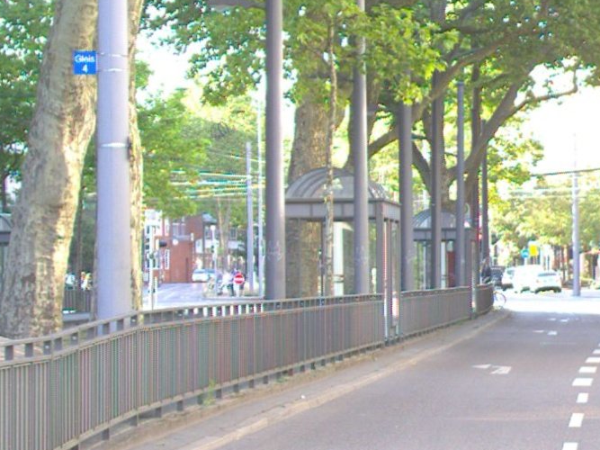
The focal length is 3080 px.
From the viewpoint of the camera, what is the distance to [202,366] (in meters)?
28.5

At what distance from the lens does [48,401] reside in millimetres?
21141

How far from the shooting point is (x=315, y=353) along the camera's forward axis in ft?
126

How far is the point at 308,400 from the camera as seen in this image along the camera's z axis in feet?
110

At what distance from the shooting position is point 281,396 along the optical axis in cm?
3311

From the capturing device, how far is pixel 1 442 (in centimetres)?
1950

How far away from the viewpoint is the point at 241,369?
31367 millimetres

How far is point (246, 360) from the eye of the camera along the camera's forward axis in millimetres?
31787
